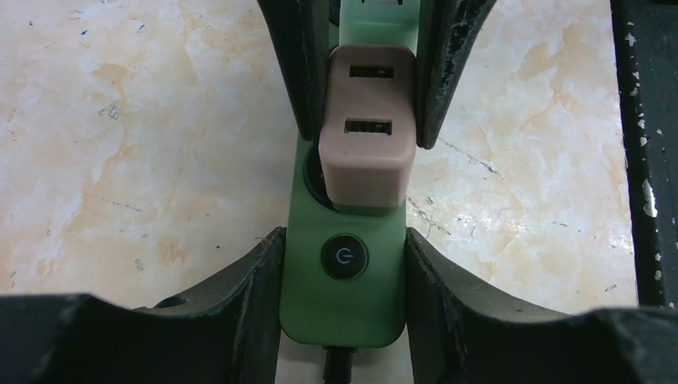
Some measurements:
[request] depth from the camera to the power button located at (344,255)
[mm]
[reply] Looks like 124 mm.
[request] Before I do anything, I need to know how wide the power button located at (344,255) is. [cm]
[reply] roughly 1.6 cm
